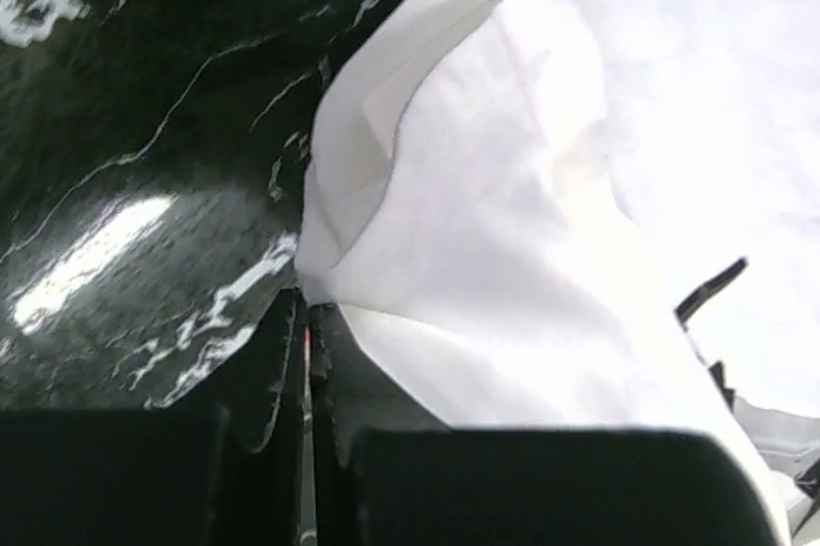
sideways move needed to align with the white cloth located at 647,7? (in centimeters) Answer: 12.0cm right
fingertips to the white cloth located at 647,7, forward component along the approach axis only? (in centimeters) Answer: 13.0cm
